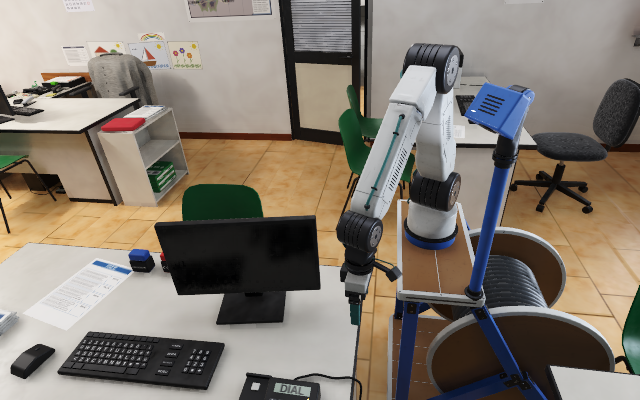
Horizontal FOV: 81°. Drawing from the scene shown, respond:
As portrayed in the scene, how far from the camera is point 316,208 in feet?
9.92

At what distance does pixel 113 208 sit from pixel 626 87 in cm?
391.0

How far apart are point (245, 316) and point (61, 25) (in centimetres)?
436.6

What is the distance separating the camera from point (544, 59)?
10.798 feet

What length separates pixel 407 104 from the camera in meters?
0.82

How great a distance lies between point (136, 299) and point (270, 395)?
0.64 metres

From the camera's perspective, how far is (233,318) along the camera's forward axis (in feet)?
3.85

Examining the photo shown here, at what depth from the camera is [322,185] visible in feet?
10.95

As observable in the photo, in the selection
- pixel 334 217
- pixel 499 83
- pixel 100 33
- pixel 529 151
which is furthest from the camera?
pixel 100 33

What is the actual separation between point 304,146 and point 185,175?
4.137 feet

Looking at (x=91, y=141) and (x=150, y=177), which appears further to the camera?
(x=150, y=177)

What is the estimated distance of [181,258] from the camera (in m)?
1.10

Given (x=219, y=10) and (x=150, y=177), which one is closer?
(x=150, y=177)

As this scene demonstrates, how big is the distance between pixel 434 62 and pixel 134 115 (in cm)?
290.5

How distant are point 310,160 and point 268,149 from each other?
561mm

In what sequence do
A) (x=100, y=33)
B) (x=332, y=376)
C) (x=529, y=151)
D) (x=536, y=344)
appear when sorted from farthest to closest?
1. (x=100, y=33)
2. (x=529, y=151)
3. (x=536, y=344)
4. (x=332, y=376)

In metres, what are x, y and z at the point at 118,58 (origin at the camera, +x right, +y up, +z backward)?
(-1.931, 1.356, -3.613)

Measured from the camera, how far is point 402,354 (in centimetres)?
124.1

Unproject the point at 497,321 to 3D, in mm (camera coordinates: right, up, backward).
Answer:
(542, -371, -1150)

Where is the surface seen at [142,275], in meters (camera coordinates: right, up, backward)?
(-0.652, -0.277, -1.384)

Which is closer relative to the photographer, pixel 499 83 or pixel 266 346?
pixel 266 346

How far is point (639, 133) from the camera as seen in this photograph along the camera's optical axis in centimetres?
347.8

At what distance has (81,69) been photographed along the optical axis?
4.22 meters
